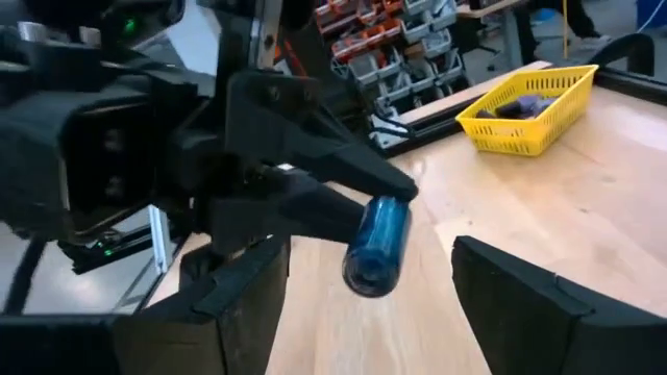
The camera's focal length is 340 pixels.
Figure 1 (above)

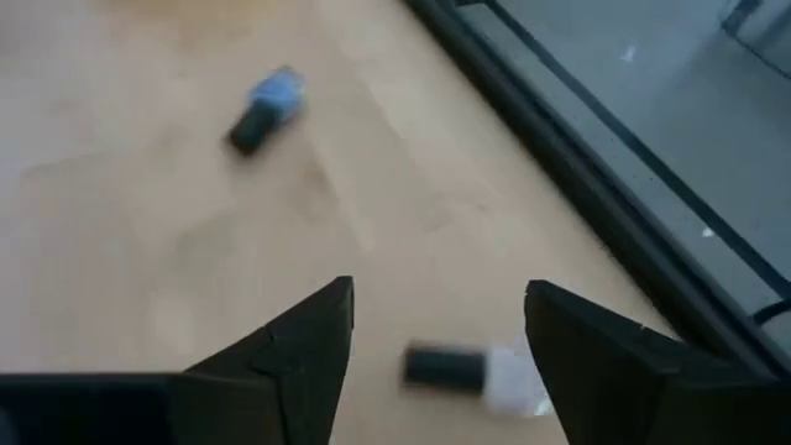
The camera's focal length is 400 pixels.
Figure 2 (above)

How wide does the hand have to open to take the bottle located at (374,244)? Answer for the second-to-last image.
1.7 cm.
